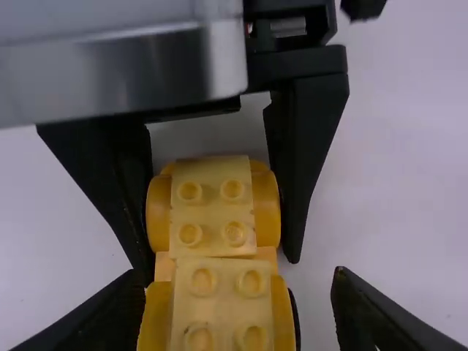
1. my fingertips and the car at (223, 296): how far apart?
6 millimeters
